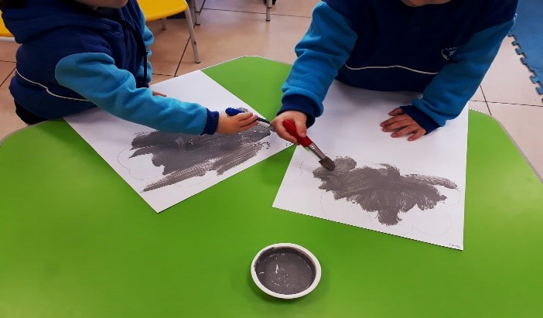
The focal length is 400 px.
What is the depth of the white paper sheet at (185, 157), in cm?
67.9
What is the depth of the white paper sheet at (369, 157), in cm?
67.1
